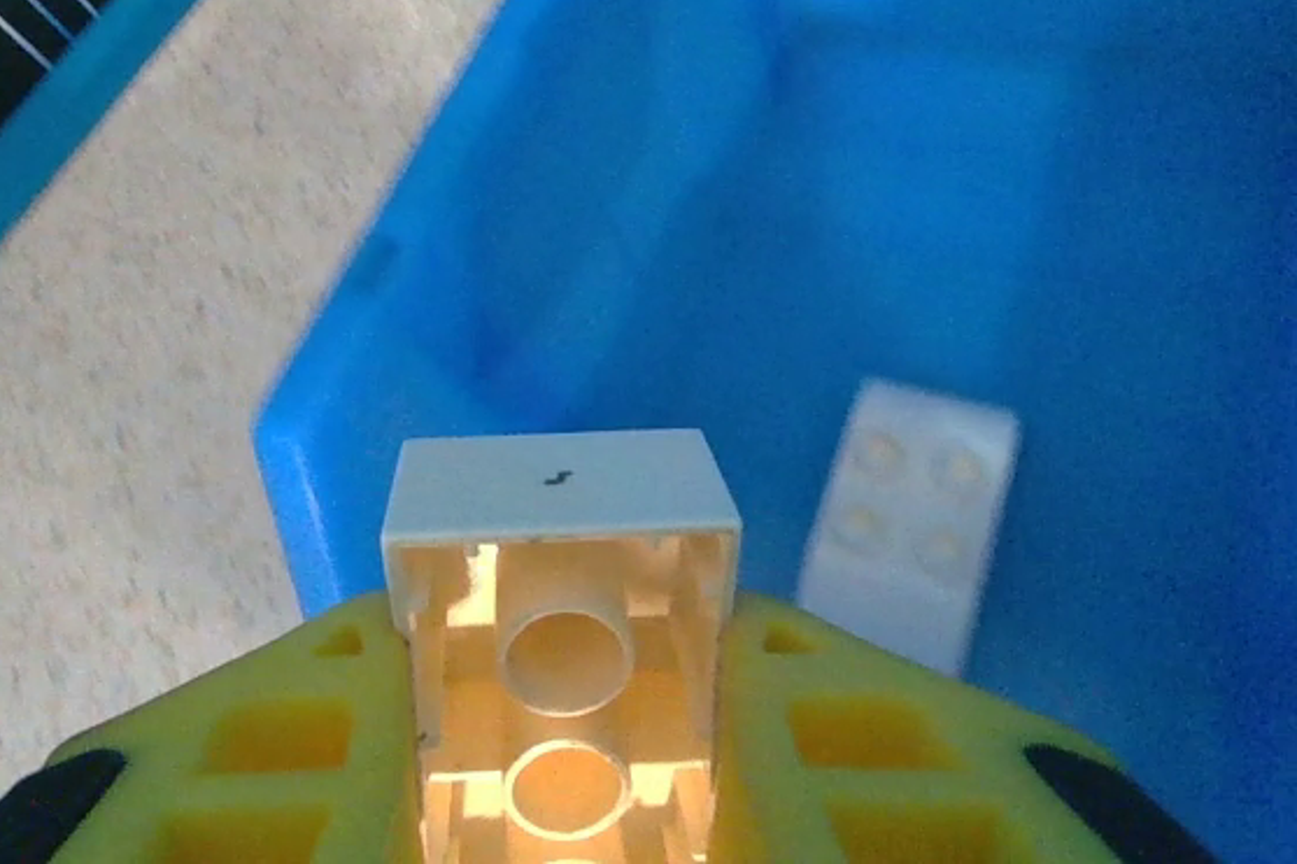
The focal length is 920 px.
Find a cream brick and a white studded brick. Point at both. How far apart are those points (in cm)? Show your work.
Cream brick: pixel (560, 550), depth: about 7.8 cm
White studded brick: pixel (906, 527), depth: about 18.0 cm
Offset across the image: about 7.3 cm
Depth offset = 18.0 - 7.8 = 10.2 cm
Total distance = sqrt(offset across the image^2 + depth offset^2) = sqrt(7.3^2 + 10.2^2) = 12.5 cm
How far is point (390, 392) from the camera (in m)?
0.143
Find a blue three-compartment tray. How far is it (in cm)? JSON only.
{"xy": [506, 282], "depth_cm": 16.7}
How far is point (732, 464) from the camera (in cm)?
22.3
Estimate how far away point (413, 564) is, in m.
0.078
